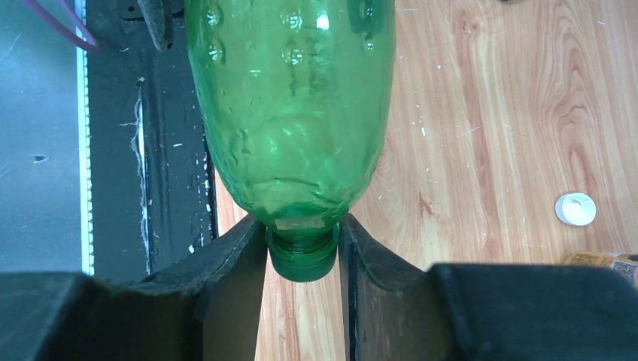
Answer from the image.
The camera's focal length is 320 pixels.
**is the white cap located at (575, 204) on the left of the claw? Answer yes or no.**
No.

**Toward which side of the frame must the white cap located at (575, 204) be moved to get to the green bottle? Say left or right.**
Left.

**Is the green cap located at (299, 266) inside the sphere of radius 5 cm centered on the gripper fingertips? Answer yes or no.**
Yes.

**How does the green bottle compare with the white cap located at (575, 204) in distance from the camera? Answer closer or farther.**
Closer.

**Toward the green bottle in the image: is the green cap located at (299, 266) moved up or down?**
Up.

